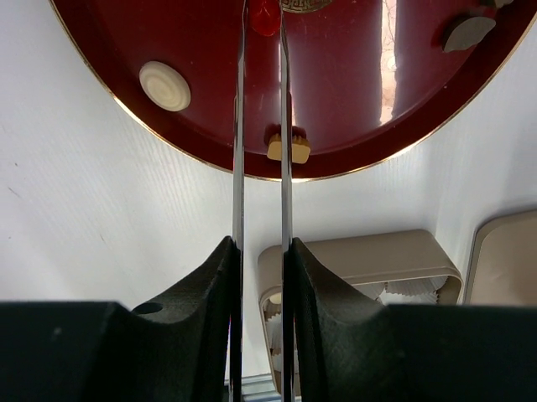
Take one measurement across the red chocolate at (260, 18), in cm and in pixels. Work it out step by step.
Physical size ≈ 1.9 cm
Edges: (249, 18), (279, 18)
Apparent size = 279 − 249 = 30 px
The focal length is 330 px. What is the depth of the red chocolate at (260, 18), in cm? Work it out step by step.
Depth = focal length × physical size / apparent size = 330 × 1.9 / 30 = 20.9 cm
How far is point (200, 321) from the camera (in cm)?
6.1
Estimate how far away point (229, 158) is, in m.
0.258
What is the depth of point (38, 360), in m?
0.030
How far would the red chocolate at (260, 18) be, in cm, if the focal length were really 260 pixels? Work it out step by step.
Depth = focal length × physical size / apparent size = 260 × 1.9 / 30 = 16.5 cm
